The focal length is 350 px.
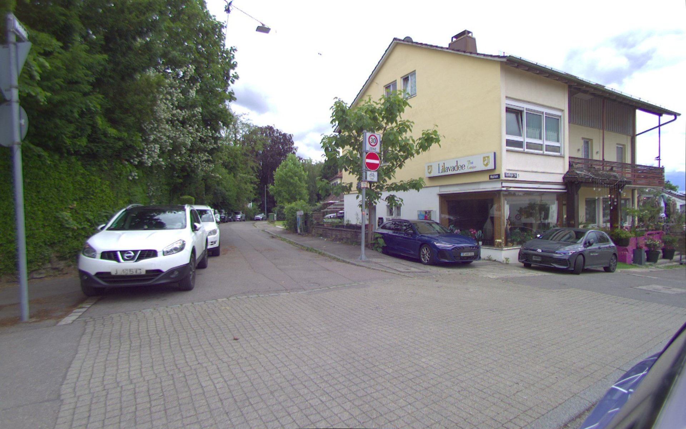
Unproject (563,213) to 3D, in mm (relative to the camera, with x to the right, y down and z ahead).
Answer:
(9633, 114, 15141)

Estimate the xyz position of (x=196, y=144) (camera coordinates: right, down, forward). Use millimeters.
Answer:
(-5682, -2530, 14166)

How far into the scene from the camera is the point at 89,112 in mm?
8161

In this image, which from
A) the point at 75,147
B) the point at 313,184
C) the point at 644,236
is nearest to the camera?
the point at 75,147

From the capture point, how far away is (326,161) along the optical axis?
1433 cm

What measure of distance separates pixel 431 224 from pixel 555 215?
5873 mm

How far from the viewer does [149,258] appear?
5875 millimetres

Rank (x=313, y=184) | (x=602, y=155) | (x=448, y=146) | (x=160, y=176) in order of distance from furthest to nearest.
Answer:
(x=313, y=184), (x=602, y=155), (x=448, y=146), (x=160, y=176)

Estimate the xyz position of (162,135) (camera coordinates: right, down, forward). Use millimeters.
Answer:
(-5979, -2445, 12074)

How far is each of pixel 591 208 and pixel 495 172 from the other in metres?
9.88

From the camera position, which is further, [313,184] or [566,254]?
[313,184]

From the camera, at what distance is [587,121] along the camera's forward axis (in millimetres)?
18460

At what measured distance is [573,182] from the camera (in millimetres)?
14816

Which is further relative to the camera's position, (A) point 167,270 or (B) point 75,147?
(B) point 75,147

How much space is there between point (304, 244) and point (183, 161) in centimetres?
588

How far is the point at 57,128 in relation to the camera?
737 centimetres

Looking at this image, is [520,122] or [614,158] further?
[614,158]

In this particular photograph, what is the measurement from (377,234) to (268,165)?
2637 inches

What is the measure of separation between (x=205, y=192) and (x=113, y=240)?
1456 inches

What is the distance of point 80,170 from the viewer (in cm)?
836

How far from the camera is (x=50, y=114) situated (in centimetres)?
682

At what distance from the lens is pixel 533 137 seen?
45.7 ft

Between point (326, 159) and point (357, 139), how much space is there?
176 cm
